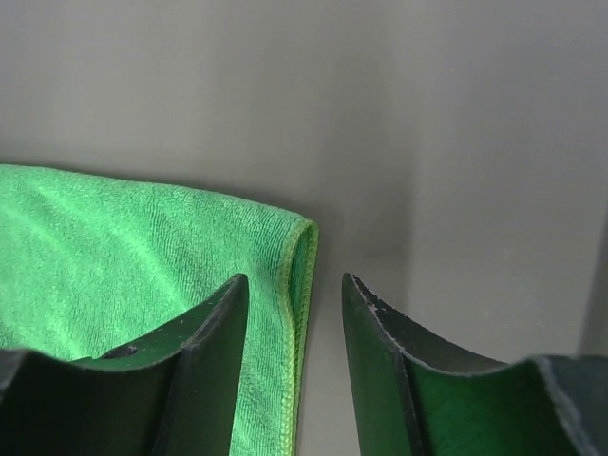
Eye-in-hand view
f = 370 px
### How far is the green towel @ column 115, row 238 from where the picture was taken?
7.4 in

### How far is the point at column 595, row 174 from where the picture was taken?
5.3 in

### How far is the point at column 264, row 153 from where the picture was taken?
6.5 in

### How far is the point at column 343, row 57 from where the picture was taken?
6.0 in

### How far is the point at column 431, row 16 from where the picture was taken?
5.6 in

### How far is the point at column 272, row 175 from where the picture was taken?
6.5 in

